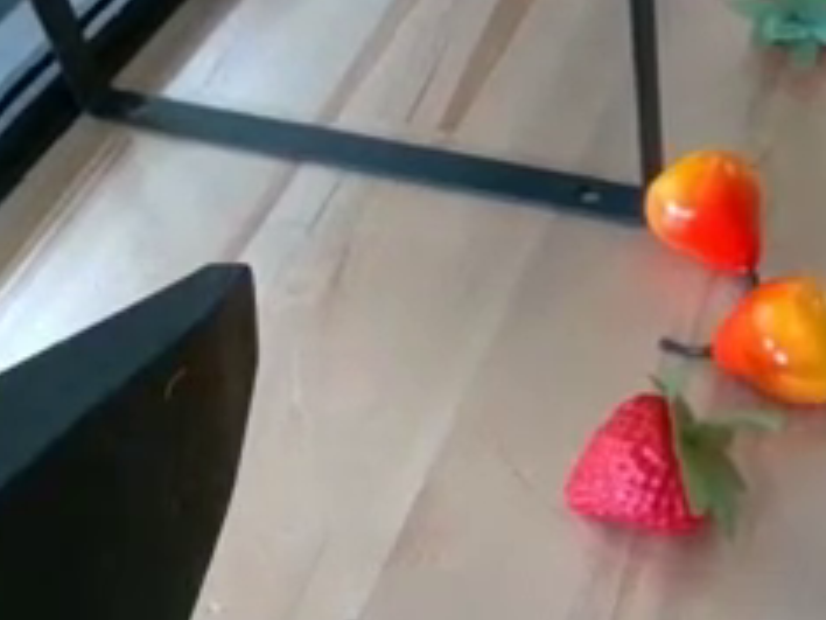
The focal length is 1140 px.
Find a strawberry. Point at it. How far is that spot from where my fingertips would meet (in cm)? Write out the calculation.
Where the fingertips would meet: pixel (620, 344), depth ≈ 11.0 cm
Strawberry: pixel (659, 485), depth ≈ 25.2 cm
Ahead = object depth - fingertip depth = 25.2 - 11.0 = 14.2 cm
Right of the fingertips ≈ 2.2 cm
Down from the fingertips ≈ 5.6 cm
Distance = √(ahead² + right² + down²) = √(14.2² + 2.2² + 5.6²) = 15.4 cm
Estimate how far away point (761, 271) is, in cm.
31.9
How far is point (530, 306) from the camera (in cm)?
32.1
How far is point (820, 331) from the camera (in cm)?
27.4
